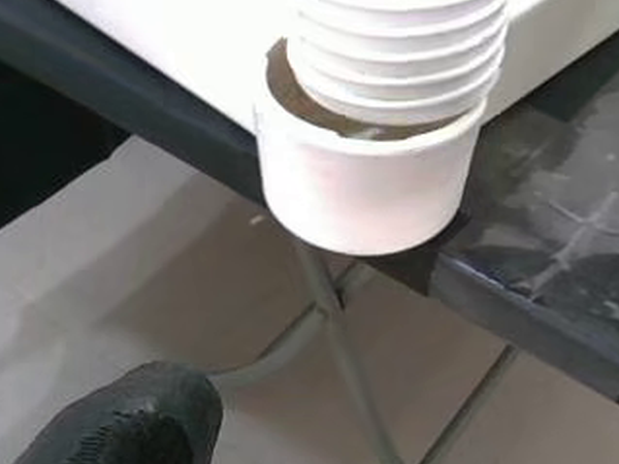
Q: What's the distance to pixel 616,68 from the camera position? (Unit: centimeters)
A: About 28.6 cm from the camera.
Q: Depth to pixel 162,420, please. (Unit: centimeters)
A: Depth: 8.4 cm.
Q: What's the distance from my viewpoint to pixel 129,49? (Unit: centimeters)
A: Estimated at 27.7 cm.
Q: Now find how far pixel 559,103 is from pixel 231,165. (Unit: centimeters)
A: I'd say 11.5 cm.
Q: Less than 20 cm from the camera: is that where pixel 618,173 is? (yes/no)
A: No
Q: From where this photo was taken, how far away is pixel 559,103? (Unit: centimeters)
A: About 27.3 cm.
